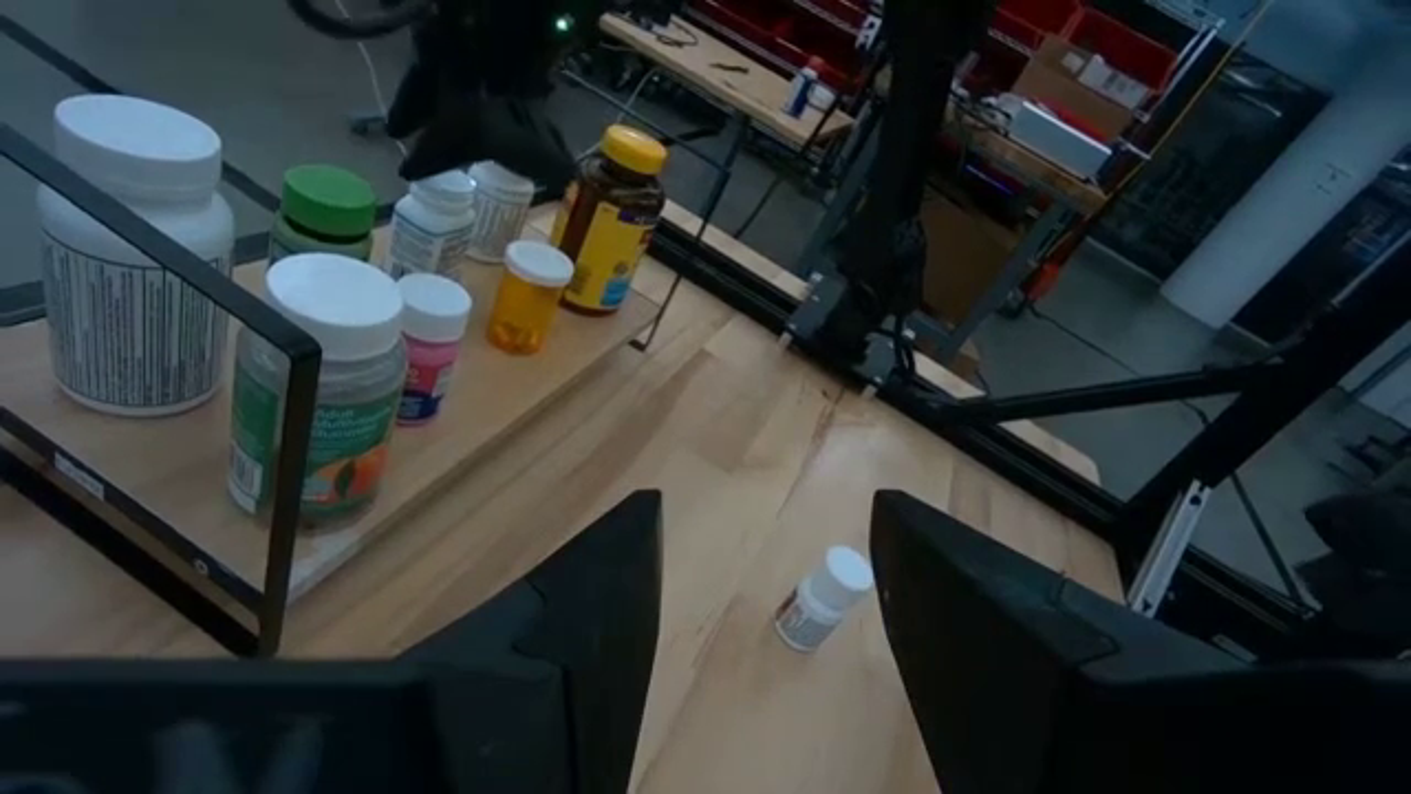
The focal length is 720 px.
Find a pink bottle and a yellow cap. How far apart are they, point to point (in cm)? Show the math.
Pink bottle: at (433, 296), depth ≈ 36.9 cm
Yellow cap: at (633, 151), depth ≈ 49.4 cm
Gap across the image ≈ 15.0 cm
Depth gap = 49.4 - 36.9 = 12.5 cm
Distance = sqrt(gap across the image^2 + depth gap^2) = sqrt(15.0^2 + 12.5^2) = 19.5 cm
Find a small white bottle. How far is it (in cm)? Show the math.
Pixel: (810, 614)
Edges: (803, 580), (844, 617)
Size in the image = sqrt((844 - 803)^2 + (617 - 580)^2) = 55 px
Physical size ≈ 3.3 cm
Depth = focal length * physical size / size in the image = 720 * 3.3 / 55 = 43.2 cm
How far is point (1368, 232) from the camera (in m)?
4.417
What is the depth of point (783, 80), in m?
2.535
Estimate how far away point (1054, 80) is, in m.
2.478
